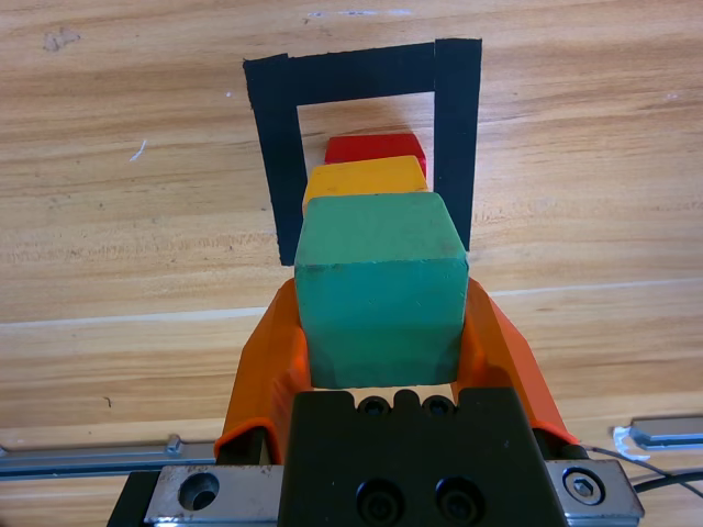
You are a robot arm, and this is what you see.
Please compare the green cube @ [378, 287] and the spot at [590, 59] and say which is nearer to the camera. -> Closer: the green cube @ [378, 287]
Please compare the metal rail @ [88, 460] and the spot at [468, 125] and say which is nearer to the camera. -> Closer: the spot at [468, 125]
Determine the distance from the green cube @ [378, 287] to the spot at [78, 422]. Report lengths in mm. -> My estimate is 302 mm.
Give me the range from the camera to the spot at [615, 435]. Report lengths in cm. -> Roughly 30.5 cm from the viewpoint.
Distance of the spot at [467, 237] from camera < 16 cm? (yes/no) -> No.
